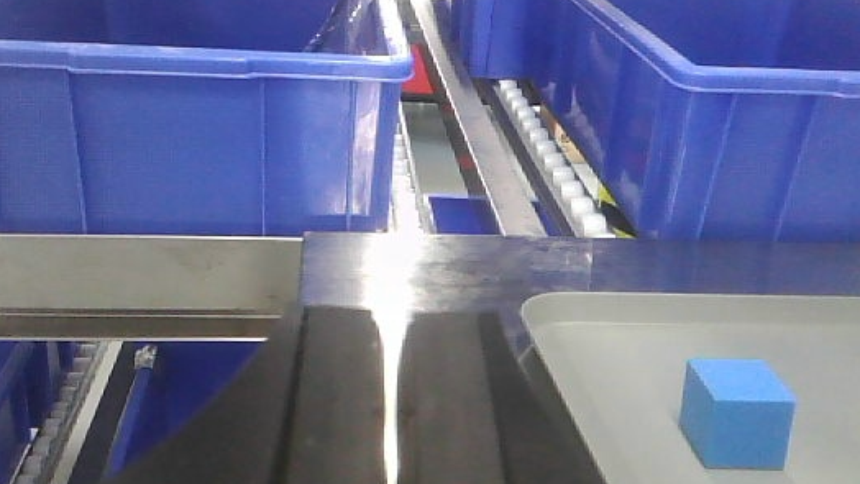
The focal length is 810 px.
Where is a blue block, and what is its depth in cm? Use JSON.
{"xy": [737, 407], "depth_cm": 34.7}
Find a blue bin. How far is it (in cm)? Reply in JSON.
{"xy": [143, 91], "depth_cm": 57.2}
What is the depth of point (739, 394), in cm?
34.9
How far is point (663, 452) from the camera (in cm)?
36.9
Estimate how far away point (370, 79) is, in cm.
58.3
